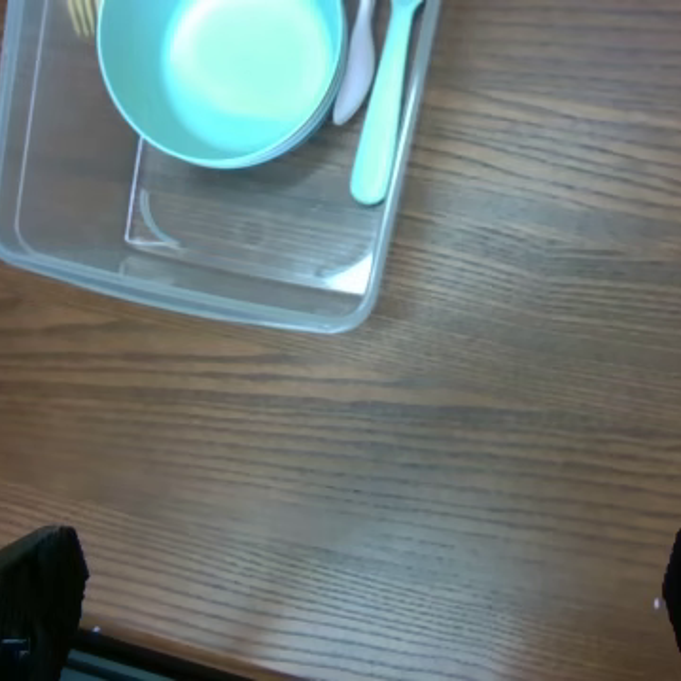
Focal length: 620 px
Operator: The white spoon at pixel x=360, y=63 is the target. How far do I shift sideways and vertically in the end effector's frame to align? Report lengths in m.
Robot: left 0.005; up 0.069
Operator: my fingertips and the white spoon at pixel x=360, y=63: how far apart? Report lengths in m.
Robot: 0.295
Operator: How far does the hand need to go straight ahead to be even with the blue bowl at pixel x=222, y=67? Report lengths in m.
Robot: 0.294
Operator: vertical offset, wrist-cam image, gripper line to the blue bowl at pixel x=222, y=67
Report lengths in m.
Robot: up 0.067
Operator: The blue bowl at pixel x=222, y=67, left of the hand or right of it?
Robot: left
